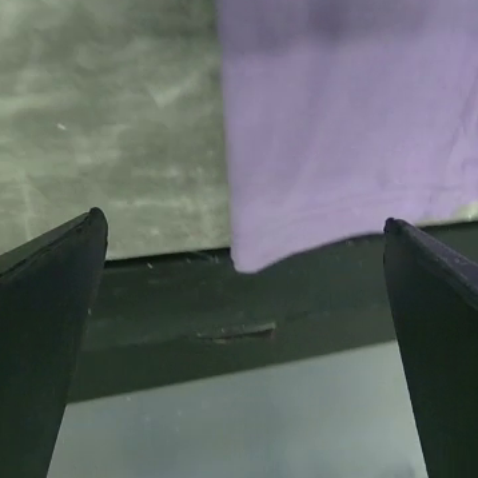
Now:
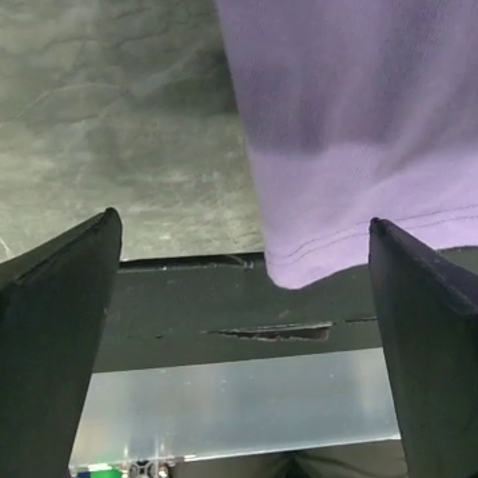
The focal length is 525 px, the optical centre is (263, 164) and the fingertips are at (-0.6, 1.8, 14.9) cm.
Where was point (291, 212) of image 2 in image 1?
[252, 194]
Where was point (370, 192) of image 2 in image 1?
[303, 180]
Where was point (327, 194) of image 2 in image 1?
[277, 179]
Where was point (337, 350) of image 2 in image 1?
[279, 361]
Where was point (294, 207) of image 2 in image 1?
[254, 189]
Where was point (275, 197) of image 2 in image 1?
[242, 178]
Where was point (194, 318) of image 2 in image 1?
[165, 323]
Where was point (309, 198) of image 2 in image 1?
[265, 181]
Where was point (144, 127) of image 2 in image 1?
[158, 129]
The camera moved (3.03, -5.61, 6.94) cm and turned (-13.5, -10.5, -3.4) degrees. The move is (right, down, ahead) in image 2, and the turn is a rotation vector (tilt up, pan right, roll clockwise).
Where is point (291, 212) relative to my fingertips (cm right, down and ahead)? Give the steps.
Match in image 1: (252, 194)
Lens distortion: small
With the camera's turn undone = (252, 194) rotated by (13.5, 10.5, 3.4) degrees = (352, 71)
Disparity in y = 71 - 212 = -141 px
Pixels from centre = 71 - 164 = -93 px
Depth = (focal length × move down - pixels from centre × move ahead) / disparity = (525 × (-5.61) - (-93) × 6.94) / (-141) = (-2945.25 - (-645.42)) / (-141) = -2299.83 / (-141) = 16.3 cm
Right of the camera = (x - centre x) × depth / focal length = (291 - 263) × 16.3 / 525 = 0.9 cm
Down from the camera = (y - centre y) × depth / focal length = (212 - 164) × 16.3 / 525 = 1.5 cm
From the fingertips = (right, down, depth) - fingertips = (0.9, 1.5, 16.3) - (-0.6, 1.8, 14.9) = (1.5, -0.3, 1.4) cm
If I closed now, would that point be between the fingertips? maybe
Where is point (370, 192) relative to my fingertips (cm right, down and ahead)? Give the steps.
Match in image 1: (303, 180)
Lens distortion: small
With the camera's turn undone = (303, 180) rotated by (13.5, 10.5, 3.4) degrees = (407, 58)
Disparity in y = 58 - 192 = -134 px
Pixels from centre = 58 - 164 = -106 px
Depth = (focal length × move down - pixels from centre × move ahead) / disparity = (525 × (-5.61) - (-106) × 6.94) / (-134) = (-2945.25 - (-735.64)) / (-134) = -2209.61 / (-134) = 16.5 cm
Right of the camera = (x - centre x) × depth / focal length = (370 - 263) × 16.5 / 525 = 3.4 cm
Down from the camera = (y - centre y) × depth / focal length = (192 - 164) × 16.5 / 525 = 0.9 cm
From the fingertips = (right, down, depth) - fingertips = (3.4, 0.9, 16.5) - (-0.6, 1.8, 14.9) = (4.0, -0.9, 1.6) cm
If I closed now, would that point be between the fingertips? no
